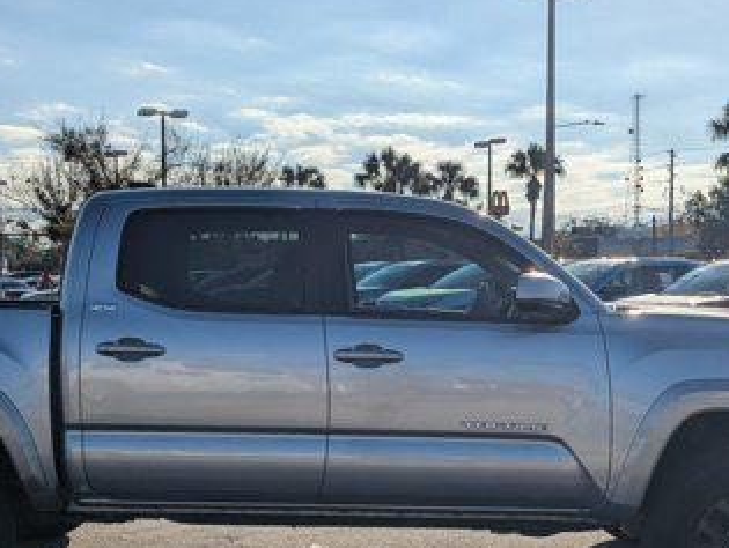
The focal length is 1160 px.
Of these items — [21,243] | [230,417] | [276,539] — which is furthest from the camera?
[21,243]

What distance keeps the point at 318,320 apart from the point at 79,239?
1.12 m

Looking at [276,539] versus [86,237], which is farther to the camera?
[276,539]

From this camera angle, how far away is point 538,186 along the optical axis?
44643mm

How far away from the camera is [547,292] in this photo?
484 centimetres

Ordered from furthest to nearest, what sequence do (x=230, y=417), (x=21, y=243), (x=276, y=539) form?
(x=21, y=243) → (x=276, y=539) → (x=230, y=417)

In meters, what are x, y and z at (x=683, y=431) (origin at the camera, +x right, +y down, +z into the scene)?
(1.41, 0.69, 5.09)

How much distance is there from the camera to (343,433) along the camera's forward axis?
4885 millimetres

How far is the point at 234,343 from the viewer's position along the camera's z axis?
488 centimetres

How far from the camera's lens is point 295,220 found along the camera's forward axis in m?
5.20

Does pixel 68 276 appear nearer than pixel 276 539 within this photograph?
Yes

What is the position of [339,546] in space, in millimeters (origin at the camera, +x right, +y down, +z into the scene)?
(-148, 1585, 6645)

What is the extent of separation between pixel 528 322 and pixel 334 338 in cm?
84

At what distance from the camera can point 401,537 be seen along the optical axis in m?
6.83

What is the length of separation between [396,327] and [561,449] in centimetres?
88

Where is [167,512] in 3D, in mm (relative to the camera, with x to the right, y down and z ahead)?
(-855, 1035, 4973)

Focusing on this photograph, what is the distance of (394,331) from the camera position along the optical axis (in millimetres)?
4954

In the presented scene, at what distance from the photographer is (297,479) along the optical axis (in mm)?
4889

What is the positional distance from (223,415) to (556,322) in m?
1.48

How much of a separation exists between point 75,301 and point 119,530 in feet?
7.98

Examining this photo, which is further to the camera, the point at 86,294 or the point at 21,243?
the point at 21,243

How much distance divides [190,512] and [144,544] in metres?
1.79

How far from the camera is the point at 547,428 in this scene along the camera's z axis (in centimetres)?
492
